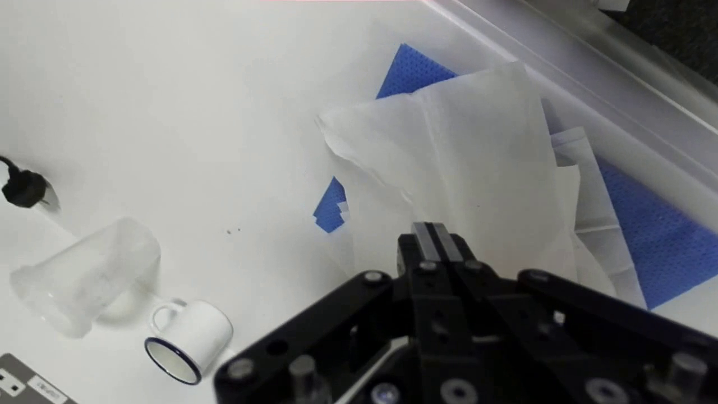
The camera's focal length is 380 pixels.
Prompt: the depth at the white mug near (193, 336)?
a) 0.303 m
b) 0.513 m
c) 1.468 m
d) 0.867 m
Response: b

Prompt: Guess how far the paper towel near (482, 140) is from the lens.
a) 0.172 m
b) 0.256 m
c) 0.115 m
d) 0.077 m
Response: b

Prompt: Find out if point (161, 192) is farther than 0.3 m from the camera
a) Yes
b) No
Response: a

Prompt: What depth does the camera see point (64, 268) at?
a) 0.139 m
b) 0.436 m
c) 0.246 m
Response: b

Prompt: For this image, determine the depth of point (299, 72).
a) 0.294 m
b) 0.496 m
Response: a

